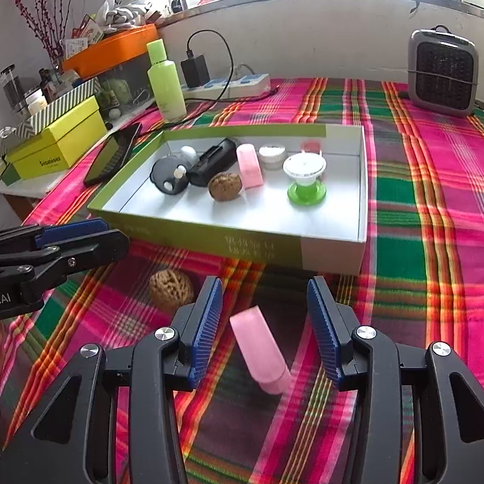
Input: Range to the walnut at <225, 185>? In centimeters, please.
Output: It's 21.8cm away.
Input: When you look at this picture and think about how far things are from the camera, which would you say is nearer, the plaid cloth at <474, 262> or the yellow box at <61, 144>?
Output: The plaid cloth is nearer.
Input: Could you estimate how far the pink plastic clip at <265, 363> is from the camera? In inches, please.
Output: 4.4in or so.
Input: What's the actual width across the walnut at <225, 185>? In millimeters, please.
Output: Probably around 29mm.
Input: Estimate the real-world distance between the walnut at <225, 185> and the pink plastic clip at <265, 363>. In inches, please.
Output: ~5.8in
